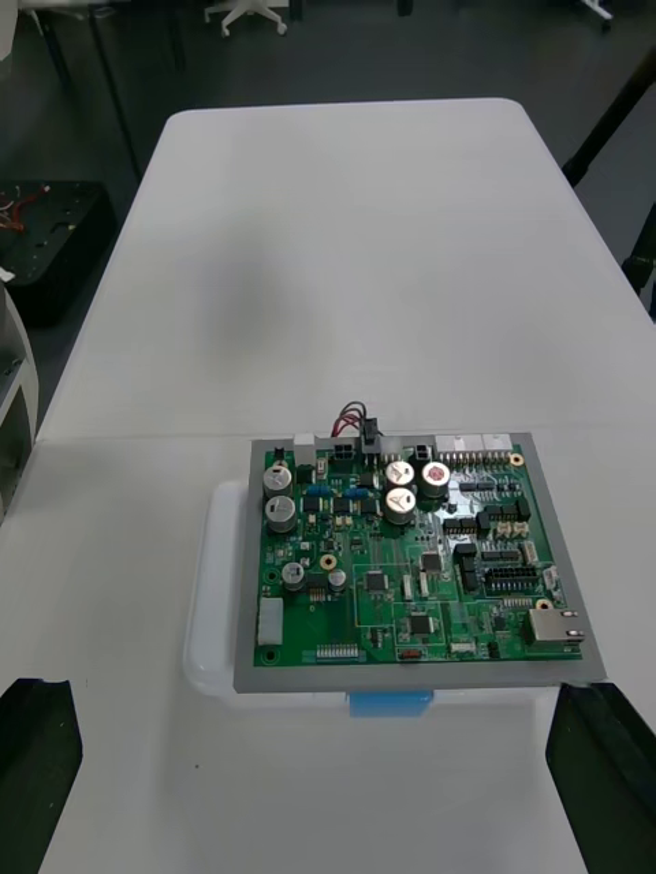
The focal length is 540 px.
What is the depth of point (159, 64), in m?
3.50
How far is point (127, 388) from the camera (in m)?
0.60
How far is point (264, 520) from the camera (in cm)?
33.4
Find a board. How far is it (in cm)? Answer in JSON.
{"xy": [474, 568], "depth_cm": 30.7}
